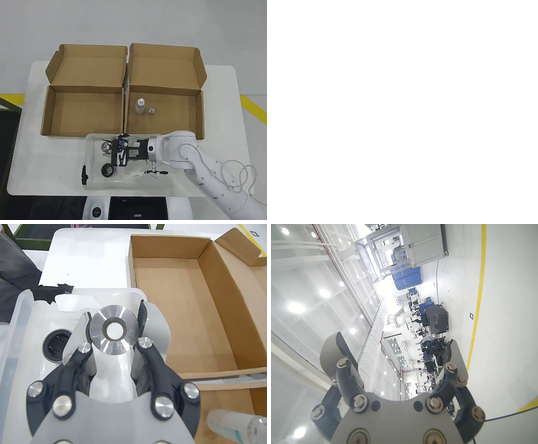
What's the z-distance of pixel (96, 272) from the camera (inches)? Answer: about 13.0 inches
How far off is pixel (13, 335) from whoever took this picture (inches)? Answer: about 6.6 inches
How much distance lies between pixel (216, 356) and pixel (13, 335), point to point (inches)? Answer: about 14.1 inches
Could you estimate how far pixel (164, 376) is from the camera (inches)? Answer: about 3.0 inches
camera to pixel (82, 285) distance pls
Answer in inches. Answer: about 12.3 inches
